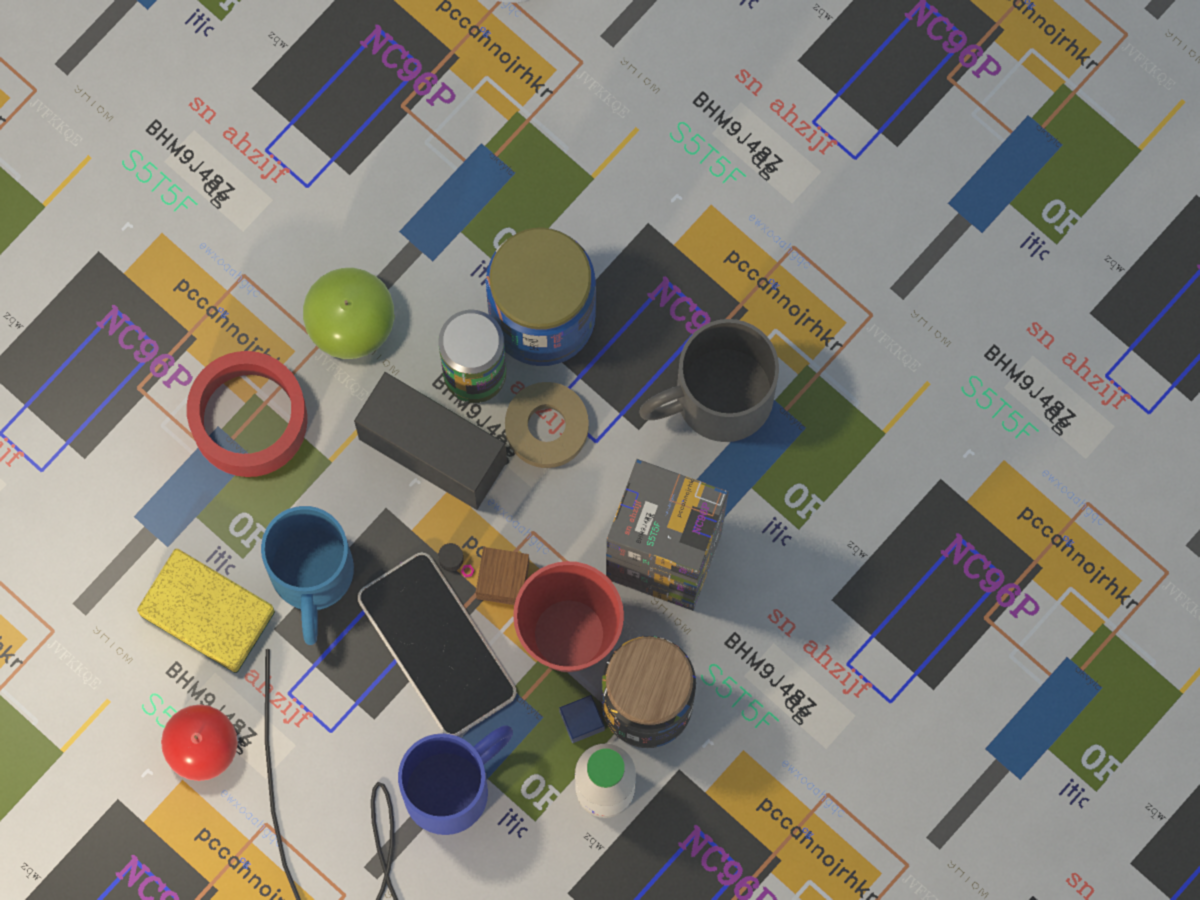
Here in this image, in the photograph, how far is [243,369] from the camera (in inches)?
157.14

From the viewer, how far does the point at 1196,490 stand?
13.121 ft

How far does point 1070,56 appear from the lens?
4068mm

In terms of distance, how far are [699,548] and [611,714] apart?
17.0 centimetres

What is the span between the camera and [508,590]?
3.944 metres

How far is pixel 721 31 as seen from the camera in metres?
4.071

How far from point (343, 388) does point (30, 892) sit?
0.492 meters

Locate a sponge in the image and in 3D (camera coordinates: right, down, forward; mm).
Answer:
[206,610], at (-324, 132, 3952)

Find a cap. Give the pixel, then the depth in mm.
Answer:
(450, 557), 3966 mm

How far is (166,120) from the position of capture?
159.67 inches

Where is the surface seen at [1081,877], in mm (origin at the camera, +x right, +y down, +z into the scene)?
(396, 351, 3940)

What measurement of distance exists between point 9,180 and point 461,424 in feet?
1.491

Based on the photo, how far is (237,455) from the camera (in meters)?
3.954

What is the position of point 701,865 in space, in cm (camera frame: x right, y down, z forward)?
(8.3, 34.2, 394.1)

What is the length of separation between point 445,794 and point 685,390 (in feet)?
1.275

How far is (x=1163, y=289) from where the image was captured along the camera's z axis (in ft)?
13.224
